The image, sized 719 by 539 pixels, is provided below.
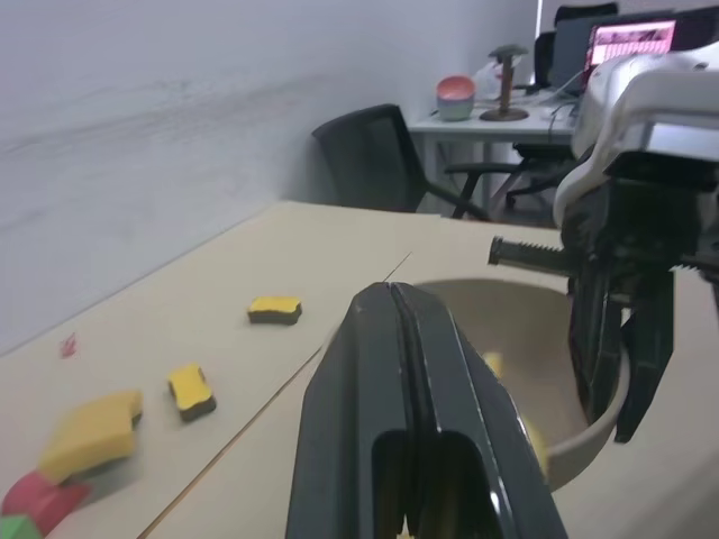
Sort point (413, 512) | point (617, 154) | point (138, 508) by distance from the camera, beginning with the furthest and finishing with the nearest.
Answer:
1. point (138, 508)
2. point (617, 154)
3. point (413, 512)

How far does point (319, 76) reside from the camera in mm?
970

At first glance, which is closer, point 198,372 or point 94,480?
point 94,480

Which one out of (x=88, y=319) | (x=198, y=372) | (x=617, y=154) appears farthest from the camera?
(x=88, y=319)

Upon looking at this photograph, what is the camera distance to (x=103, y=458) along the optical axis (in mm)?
337

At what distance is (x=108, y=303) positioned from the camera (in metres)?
0.64

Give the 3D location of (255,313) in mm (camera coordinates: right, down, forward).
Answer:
(-123, 51, 527)

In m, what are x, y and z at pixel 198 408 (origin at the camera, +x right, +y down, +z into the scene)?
(-0.145, 0.125, 0.399)

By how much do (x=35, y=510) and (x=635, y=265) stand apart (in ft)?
1.34

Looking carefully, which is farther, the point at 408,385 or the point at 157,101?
the point at 157,101

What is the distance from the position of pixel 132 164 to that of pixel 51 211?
0.14 metres

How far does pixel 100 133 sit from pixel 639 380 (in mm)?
697

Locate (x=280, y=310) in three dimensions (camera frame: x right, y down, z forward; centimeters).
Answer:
(-9.1, 4.6, 51.7)

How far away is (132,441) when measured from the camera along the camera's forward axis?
344 millimetres

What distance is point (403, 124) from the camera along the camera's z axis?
3.924ft

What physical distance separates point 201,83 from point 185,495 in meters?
0.65

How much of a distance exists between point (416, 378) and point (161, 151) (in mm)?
752

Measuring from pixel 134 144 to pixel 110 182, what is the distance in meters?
0.07

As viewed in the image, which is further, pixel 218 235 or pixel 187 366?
pixel 218 235

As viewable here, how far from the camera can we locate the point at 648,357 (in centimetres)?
15.8

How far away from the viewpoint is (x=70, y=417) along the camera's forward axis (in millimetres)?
360

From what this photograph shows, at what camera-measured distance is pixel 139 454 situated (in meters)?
0.37

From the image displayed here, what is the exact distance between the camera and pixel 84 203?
24.24 inches
